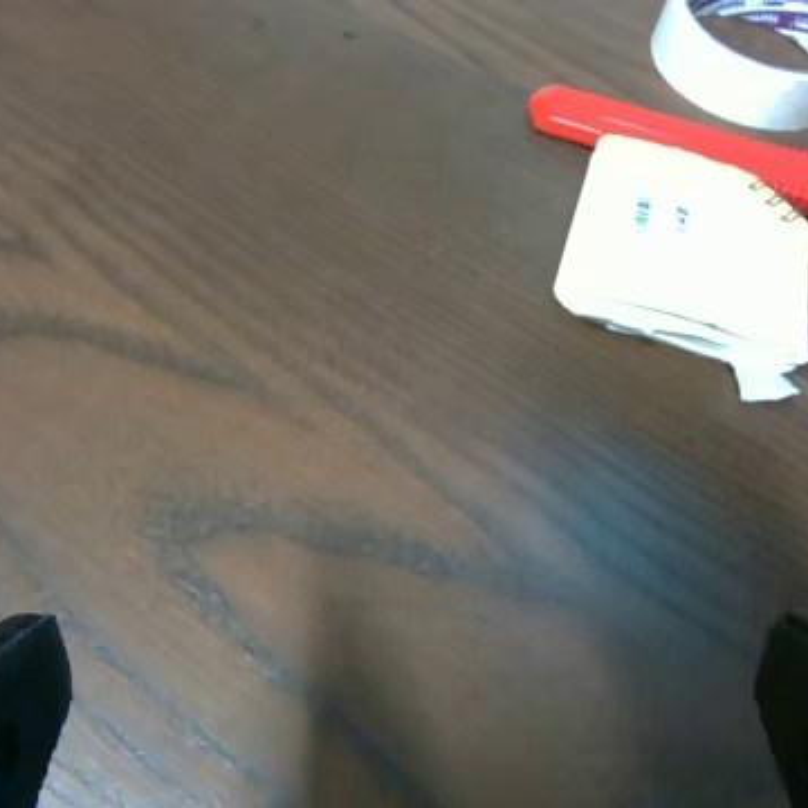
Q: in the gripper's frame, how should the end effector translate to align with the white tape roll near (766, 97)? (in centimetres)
Jog 14.5cm to the right and 6.1cm up.
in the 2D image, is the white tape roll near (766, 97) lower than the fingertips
No.
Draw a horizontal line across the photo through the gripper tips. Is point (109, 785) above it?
No.
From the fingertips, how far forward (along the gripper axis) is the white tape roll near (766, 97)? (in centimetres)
25.0cm or so.
